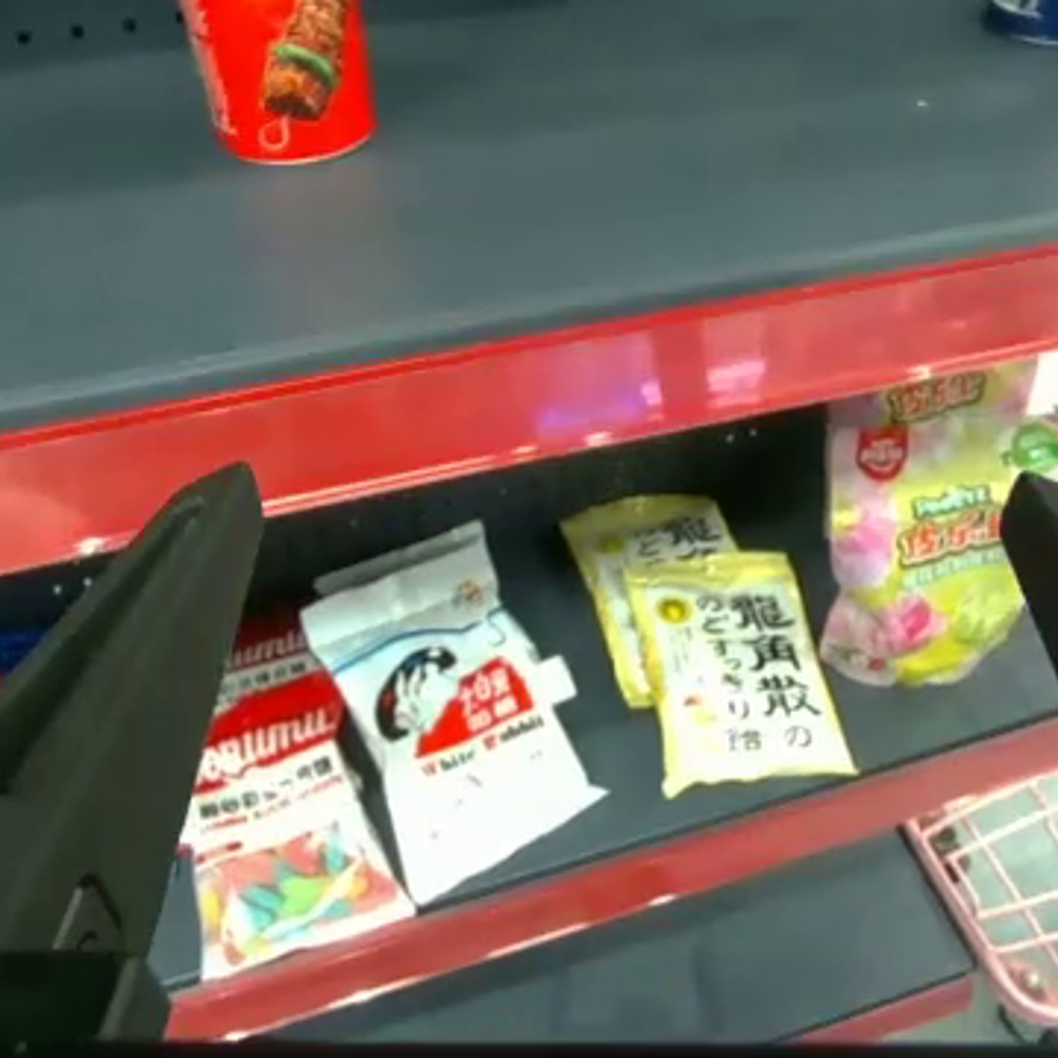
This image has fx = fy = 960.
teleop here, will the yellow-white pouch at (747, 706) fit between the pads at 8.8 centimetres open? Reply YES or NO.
NO
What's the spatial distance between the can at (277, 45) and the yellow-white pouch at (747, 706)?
roughly 49.1 centimetres
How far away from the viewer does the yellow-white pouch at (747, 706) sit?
roughly 66.7 centimetres
